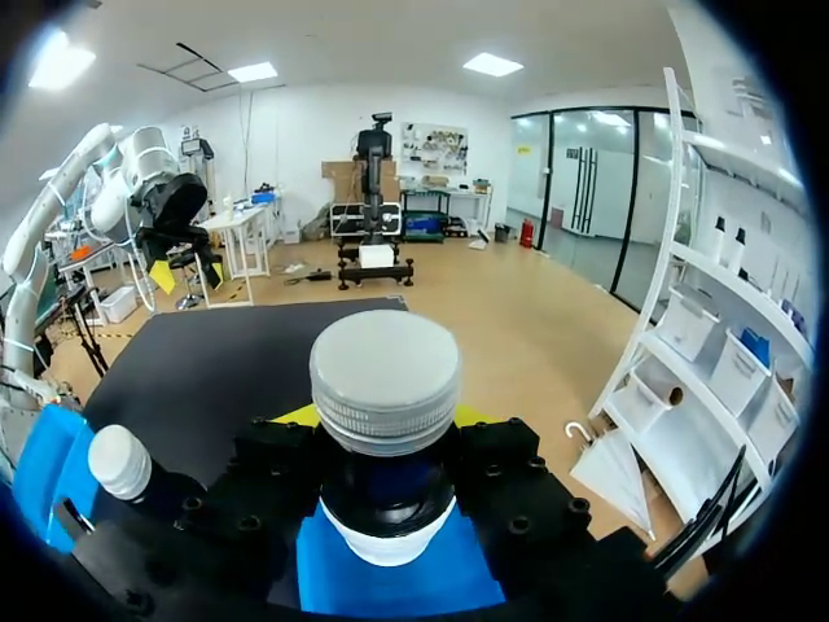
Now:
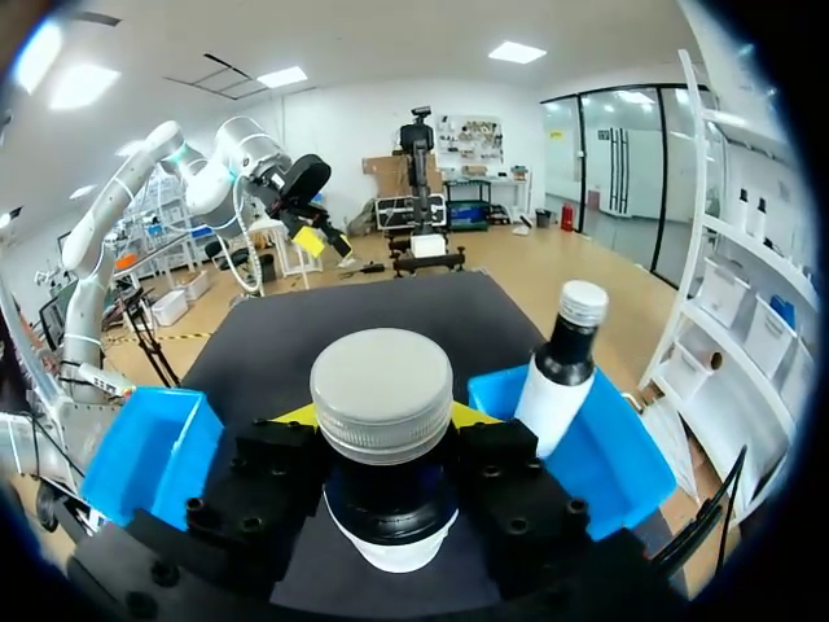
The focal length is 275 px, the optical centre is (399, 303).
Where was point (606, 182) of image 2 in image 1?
[571, 200]
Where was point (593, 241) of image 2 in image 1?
[552, 259]
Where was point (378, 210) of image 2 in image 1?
[333, 216]
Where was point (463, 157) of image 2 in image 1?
[425, 167]
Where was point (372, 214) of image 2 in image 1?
[326, 219]
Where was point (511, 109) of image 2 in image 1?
[480, 122]
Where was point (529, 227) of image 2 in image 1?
[486, 241]
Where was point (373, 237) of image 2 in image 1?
[325, 243]
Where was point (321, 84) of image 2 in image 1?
[290, 82]
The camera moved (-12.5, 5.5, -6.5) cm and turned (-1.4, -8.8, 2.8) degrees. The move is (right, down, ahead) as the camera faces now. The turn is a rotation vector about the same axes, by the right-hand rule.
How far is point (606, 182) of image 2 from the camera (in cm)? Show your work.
Match in image 1: (571, 200)
Lens distortion: too large to triangulate
Depth by eye ≈ 269.9 cm
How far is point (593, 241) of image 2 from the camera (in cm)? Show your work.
Match in image 1: (552, 259)
Lens distortion: too large to triangulate
Depth by eye ≈ 318.1 cm
